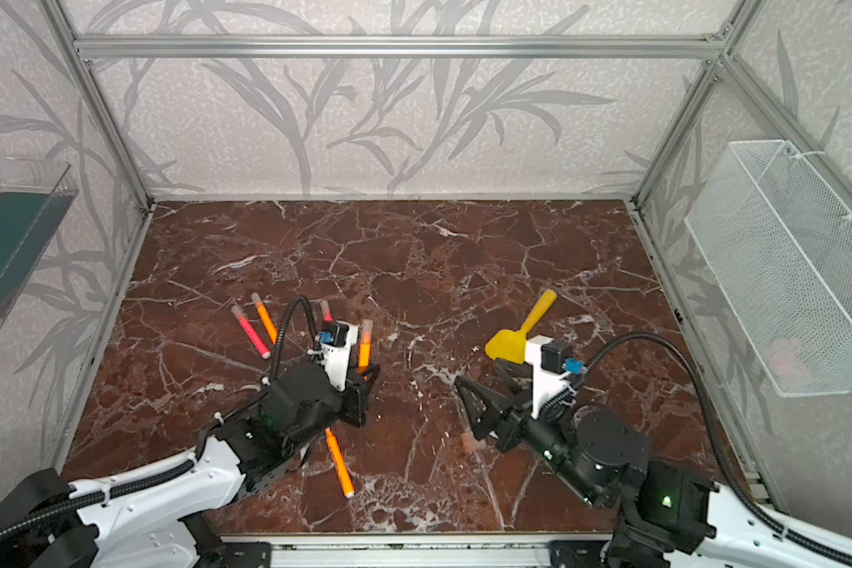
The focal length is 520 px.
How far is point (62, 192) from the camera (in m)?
0.769
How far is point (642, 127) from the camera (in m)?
1.142
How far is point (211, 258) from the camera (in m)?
1.130
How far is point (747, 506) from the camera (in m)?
0.527
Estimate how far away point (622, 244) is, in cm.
116.2
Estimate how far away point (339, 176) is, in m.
1.237
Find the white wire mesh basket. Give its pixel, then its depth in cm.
(826, 303), 63.4 cm
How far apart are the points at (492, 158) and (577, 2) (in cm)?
36.9
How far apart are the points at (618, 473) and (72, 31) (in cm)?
108.1
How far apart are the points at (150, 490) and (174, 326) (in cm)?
55.1
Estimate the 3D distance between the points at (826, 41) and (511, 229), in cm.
60.8
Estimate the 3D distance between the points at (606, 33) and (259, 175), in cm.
78.5
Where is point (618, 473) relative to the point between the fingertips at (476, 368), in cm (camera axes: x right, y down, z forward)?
11.2, 6.7, -17.3
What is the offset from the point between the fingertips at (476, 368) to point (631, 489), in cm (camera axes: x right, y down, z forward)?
12.4, 8.2, -17.5
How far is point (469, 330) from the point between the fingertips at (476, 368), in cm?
31.0
